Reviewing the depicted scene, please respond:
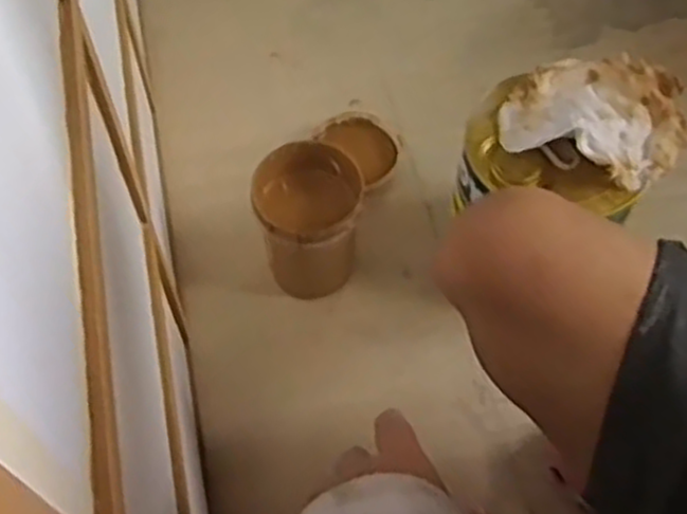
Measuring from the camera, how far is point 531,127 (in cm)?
71.6

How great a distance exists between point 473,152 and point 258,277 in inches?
12.07

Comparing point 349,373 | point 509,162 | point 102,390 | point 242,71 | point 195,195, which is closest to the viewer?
point 102,390

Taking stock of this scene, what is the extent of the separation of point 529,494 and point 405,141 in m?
0.43

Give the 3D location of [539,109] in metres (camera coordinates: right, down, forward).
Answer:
(0.177, -0.136, 0.735)

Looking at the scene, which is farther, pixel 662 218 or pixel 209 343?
pixel 662 218

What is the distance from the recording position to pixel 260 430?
0.79m

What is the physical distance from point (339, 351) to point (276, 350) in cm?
6.5

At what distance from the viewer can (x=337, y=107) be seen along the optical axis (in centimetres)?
101.4

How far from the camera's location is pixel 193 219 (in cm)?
92.2

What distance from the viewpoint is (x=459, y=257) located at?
544mm

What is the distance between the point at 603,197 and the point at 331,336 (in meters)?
0.31

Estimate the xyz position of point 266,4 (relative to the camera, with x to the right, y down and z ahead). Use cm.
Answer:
(-10.9, -35.3, 109.1)

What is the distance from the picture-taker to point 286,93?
3.345ft

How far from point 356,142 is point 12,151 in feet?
2.39

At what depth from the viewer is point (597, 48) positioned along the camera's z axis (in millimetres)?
1080

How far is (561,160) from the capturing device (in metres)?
0.71

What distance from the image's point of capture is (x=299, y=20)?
3.538ft

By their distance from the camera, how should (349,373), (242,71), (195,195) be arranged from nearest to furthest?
(349,373)
(195,195)
(242,71)

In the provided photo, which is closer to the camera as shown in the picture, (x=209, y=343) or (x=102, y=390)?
(x=102, y=390)

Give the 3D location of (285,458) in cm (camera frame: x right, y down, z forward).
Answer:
(-5.8, 19.3, 78.5)

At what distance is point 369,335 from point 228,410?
0.17 meters
